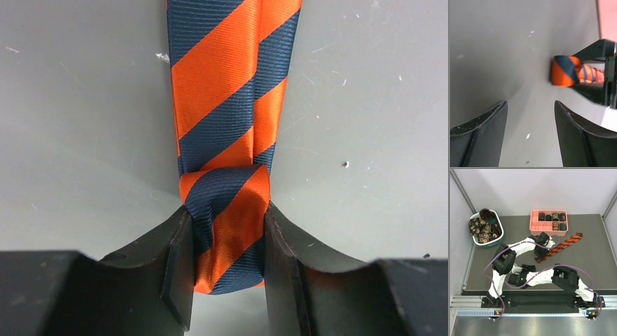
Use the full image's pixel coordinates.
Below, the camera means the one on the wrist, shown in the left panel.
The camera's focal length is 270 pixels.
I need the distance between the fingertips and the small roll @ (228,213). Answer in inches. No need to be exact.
1 in
